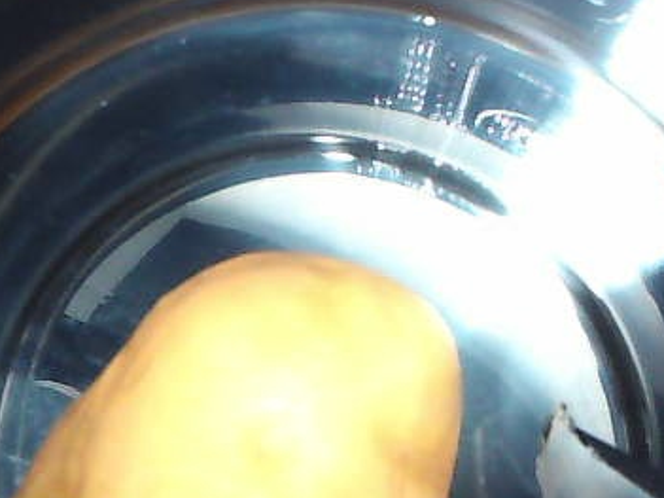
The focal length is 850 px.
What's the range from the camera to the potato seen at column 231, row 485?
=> Looks like 10.2 centimeters.
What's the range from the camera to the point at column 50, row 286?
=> Looks like 18.1 centimeters.
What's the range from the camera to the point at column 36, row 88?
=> Looks like 15.6 centimeters.
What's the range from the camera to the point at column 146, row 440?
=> Looks like 10.4 centimeters.
